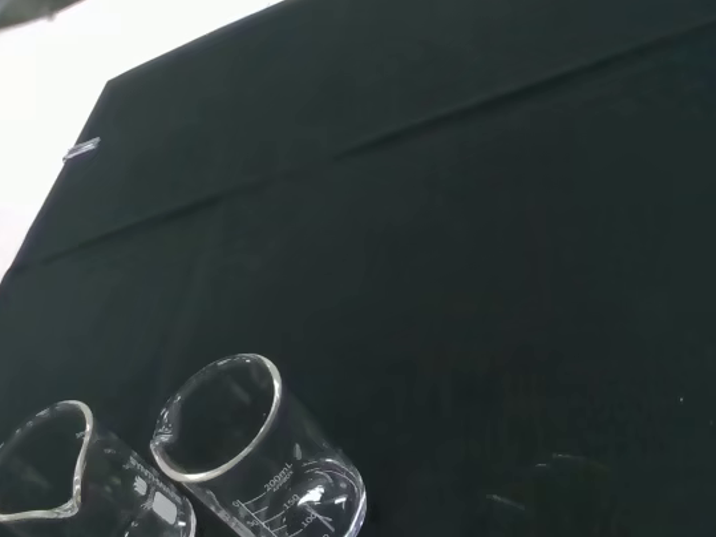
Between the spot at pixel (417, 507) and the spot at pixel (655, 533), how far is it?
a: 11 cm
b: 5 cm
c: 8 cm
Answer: a
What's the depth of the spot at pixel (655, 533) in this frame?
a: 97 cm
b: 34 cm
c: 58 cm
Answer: b
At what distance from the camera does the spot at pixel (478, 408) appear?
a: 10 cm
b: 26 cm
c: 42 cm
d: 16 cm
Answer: c
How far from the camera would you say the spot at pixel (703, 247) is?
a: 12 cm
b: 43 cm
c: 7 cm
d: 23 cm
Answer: b
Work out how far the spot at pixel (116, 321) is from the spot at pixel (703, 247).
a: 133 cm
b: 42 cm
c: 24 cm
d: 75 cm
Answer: b
